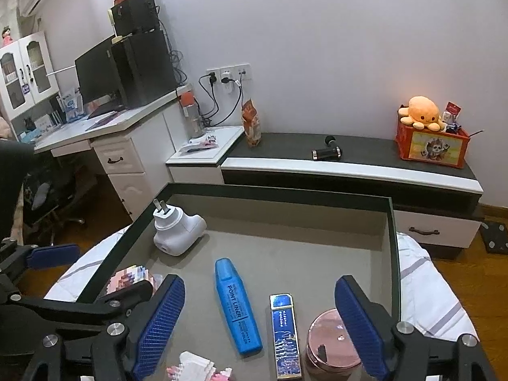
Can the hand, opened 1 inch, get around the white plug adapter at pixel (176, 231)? No.
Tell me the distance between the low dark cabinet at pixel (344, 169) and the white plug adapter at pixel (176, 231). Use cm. About 80.5 centimeters.
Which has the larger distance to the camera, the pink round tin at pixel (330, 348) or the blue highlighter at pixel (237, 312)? The blue highlighter.
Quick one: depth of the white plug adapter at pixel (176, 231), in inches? About 10.7 inches.
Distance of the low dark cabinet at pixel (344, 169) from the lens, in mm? About 924 millimeters.
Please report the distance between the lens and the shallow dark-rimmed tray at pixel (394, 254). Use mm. About 185 millimeters.
